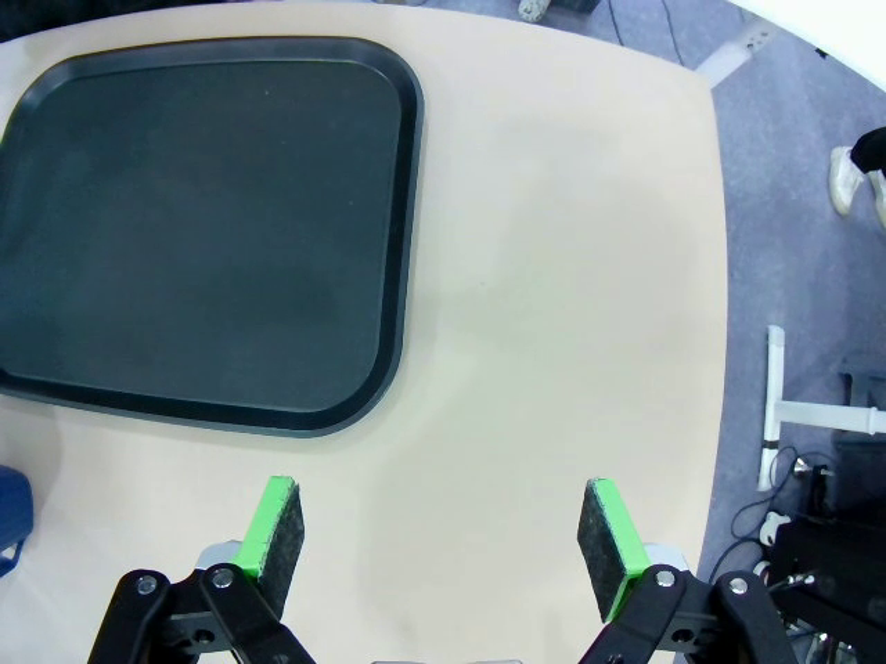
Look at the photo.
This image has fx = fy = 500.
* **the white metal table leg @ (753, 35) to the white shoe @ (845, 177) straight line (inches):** 48.8
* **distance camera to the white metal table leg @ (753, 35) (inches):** 20.6
